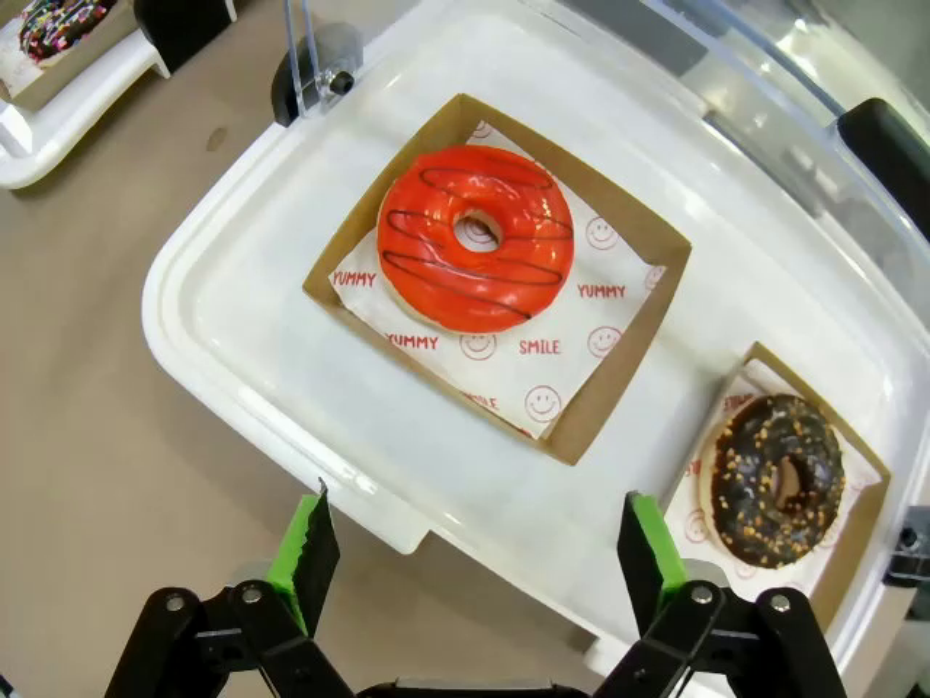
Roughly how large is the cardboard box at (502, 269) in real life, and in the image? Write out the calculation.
Physical size: about 15.0 cm
Opposite edges: (372, 183), (639, 361)
Size in pixels = sqrt((639 - 372)^2 + (361 - 183)^2) = 321 px
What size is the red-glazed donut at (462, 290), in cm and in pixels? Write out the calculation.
Physical size: about 8.8 cm
Opposite edges: (378, 239), (571, 239)
Size in pixels = 571 - 378 = 193 px
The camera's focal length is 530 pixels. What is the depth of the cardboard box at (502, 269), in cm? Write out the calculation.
Distance from the camera = focal length * physical size / size in pixels = 530 * 15.0 / 321 = 24.8 cm
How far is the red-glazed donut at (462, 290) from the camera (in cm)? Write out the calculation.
Distance from the camera = focal length * physical size / size in pixels = 530 * 8.8 / 193 = 24.2 cm
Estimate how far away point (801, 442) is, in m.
0.23
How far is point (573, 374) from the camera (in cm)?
25.9
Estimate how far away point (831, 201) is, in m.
0.27
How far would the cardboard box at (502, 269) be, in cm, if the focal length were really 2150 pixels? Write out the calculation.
Distance from the camera = focal length * physical size / size in pixels = 2150 * 15.0 / 321 = 100.5 cm
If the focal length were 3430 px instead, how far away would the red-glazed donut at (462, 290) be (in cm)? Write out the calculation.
Distance from the camera = focal length * physical size / size in pixels = 3430 * 8.8 / 193 = 156.4 cm
